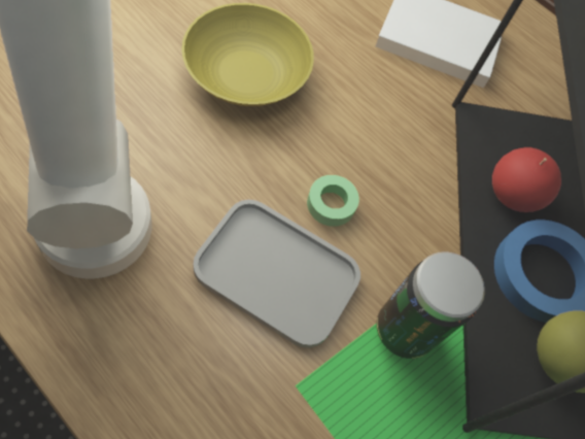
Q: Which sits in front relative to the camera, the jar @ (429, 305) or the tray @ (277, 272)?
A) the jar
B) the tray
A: A) the jar
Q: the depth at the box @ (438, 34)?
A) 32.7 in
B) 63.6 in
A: A) 32.7 in
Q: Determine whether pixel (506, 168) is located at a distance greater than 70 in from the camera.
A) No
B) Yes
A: A) No
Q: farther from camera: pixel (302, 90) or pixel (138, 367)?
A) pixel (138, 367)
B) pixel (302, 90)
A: B) pixel (302, 90)
